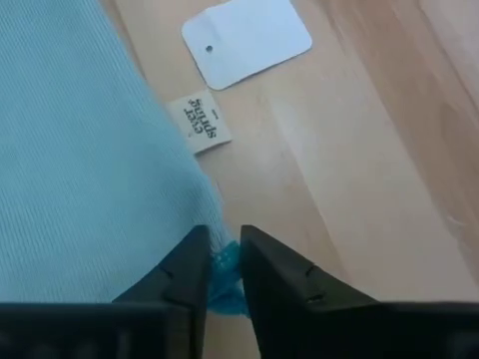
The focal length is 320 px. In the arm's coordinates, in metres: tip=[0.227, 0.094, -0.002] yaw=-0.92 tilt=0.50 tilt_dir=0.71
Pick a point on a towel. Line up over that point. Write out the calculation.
Towel: pixel (225, 274)
Where the gripper would land: (222, 235)
Gap right in the image ~ -0.001 m
Gap up in the image ~ -0.013 m
Image right, in the arm's axes = (cos(yaw), sin(yaw)) = (cos(-0.92), sin(-0.92)) = (0.606, -0.796)
Image up, in the arm's axes = (-sin(yaw), cos(yaw)) = (0.796, 0.606)
Move = gap right * image right + gap up * image up = -0.001 * (0.606, -0.796) + (-0.013) * (0.796, 0.606) = (-0.011, -0.007) m
New position = tip + move = (0.227, 0.094) + (-0.011, -0.007) = (0.216, 0.087) m
Distance to move = sqrt((-0.011)**2 + (-0.007)**2) = 0.013 m
Lined up before the move (within 0.02 m)? 0.013 < 0.02, so yes
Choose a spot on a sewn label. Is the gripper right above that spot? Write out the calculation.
Sewn label: pixel (203, 123)
Where the gripper would land: (222, 235)
Gap right in the image ~ -0.007 m
Gap up in the image ~ 0.045 m
Image right, in the arm's axes = (cos(yaw), sin(yaw)) = (cos(-0.92), sin(-0.92)) = (0.606, -0.796)
Image up, in the arm's axes = (-sin(yaw), cos(yaw)) = (0.796, 0.606)
Move = gap right * image right + gap up * image up = -0.007 * (0.606, -0.796) + 0.045 * (0.796, 0.606) = (0.032, 0.033) m
New position = tip + move = (0.227, 0.094) + (0.032, 0.033) = (0.259, 0.127) m
Distance to move = sqrt(0.032**2 + 0.033**2) = 0.046 m
Lined up (within 0.02 m)? 0.046 >= 0.02, so no
